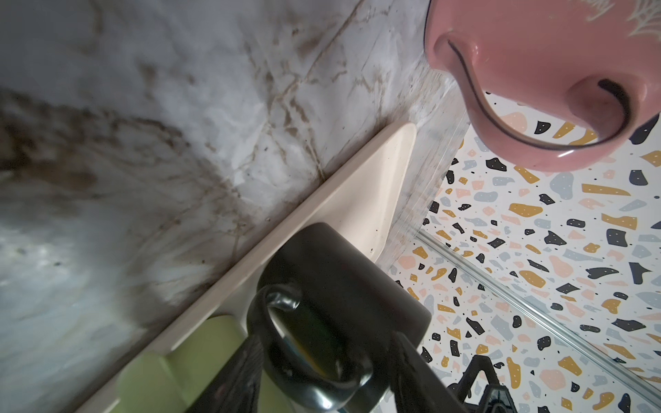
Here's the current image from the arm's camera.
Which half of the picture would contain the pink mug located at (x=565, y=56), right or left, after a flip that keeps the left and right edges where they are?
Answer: right
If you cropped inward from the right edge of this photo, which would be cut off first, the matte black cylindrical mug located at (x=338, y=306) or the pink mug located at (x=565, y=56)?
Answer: the pink mug
